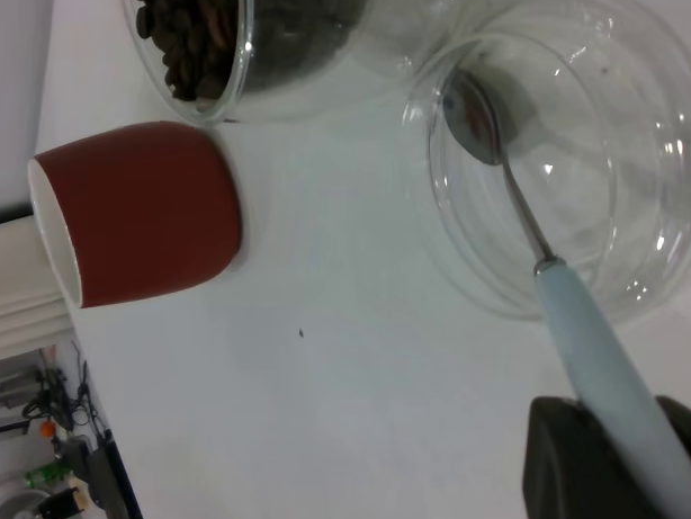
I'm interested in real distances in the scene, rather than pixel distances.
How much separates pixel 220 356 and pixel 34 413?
192.2 cm

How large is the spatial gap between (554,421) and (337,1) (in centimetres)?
10.7

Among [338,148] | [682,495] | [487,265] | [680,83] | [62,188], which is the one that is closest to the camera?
[682,495]

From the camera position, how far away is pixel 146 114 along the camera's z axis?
17.74 inches

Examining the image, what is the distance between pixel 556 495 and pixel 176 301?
44.7 cm

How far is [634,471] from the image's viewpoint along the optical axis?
10.8cm

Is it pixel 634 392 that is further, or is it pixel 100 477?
pixel 100 477

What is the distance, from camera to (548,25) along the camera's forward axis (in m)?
0.179

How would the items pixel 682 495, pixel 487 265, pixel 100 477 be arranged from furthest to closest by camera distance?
pixel 100 477, pixel 487 265, pixel 682 495

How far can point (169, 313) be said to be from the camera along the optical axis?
0.537 metres

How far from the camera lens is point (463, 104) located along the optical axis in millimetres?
204

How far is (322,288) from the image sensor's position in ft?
1.047

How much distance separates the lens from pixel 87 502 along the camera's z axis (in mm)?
2230

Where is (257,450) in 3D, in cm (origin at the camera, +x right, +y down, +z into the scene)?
(-5.9, 12.8, 45.6)

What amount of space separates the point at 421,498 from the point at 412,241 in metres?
0.120

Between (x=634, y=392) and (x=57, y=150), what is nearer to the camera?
(x=634, y=392)

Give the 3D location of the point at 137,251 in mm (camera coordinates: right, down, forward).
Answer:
(-102, -4, 337)

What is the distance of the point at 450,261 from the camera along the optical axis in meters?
0.238

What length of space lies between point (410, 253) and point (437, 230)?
2.0 cm

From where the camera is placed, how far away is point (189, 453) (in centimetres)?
60.5

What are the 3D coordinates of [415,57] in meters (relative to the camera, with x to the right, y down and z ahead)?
(0.023, -0.065, 0.223)

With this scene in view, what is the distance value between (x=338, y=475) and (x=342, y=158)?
0.178 meters

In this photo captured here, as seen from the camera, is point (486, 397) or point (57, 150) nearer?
point (486, 397)
